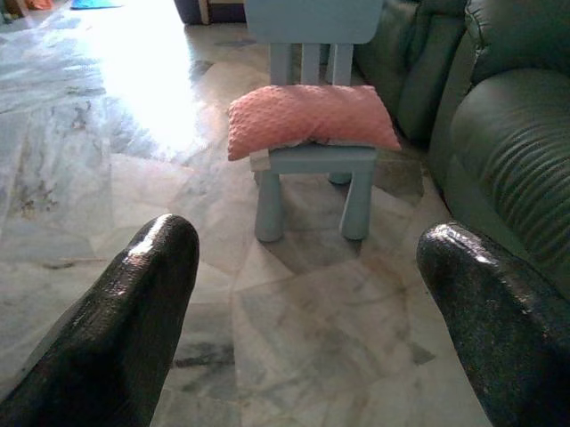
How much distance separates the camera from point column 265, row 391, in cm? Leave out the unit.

80

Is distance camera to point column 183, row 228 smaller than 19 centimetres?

yes

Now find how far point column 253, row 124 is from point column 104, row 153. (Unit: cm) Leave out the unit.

79

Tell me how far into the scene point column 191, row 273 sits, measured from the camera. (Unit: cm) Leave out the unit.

10

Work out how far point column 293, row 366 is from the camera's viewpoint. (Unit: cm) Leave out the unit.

83

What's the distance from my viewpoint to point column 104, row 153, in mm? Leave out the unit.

1375

